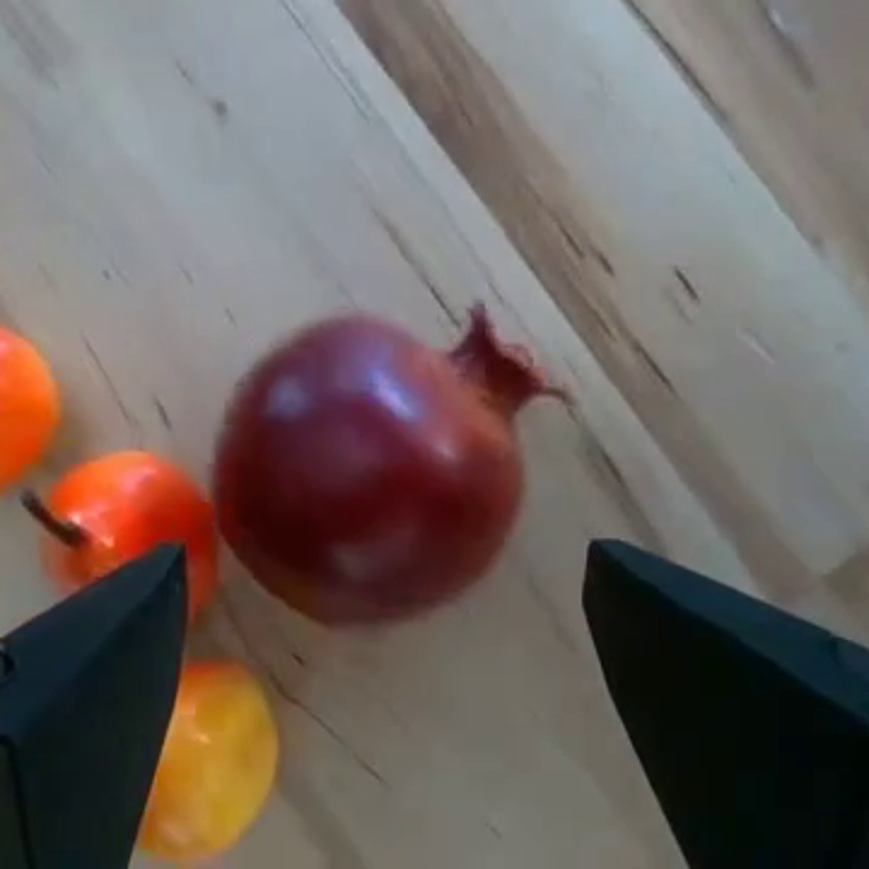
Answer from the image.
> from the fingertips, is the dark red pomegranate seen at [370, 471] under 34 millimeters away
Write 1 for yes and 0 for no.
1
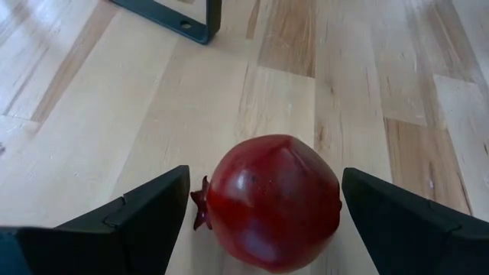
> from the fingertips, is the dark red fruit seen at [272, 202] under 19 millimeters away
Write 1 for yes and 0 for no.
0
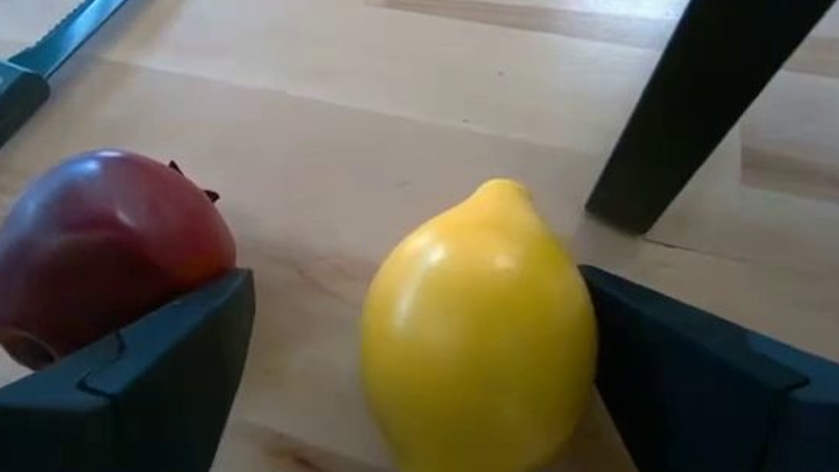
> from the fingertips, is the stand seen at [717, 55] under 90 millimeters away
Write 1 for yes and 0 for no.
1
